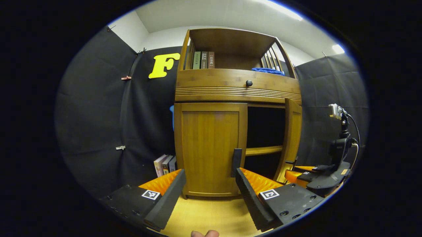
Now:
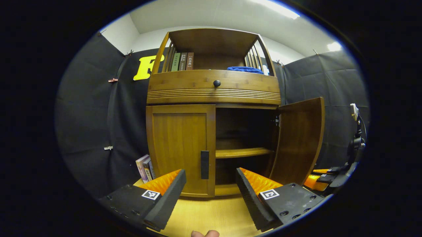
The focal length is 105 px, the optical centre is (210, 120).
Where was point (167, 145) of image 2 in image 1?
[197, 144]
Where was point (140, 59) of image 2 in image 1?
[155, 57]
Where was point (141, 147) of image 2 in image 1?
[158, 147]
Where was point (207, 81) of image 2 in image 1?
[238, 80]
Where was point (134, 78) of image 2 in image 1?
[150, 76]
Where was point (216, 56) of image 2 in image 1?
[234, 56]
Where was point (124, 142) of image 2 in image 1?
[138, 142]
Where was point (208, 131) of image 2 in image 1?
[240, 130]
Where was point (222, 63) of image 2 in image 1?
[241, 63]
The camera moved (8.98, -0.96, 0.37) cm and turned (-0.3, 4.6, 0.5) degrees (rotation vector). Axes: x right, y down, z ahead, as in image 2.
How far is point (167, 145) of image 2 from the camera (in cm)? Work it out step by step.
Match in image 1: (197, 144)
Lens distortion: too large to triangulate
Depth ≈ 38.5 cm
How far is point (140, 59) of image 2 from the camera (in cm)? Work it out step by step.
Match in image 1: (155, 57)
Lens distortion: too large to triangulate
Depth ≈ 72.1 cm
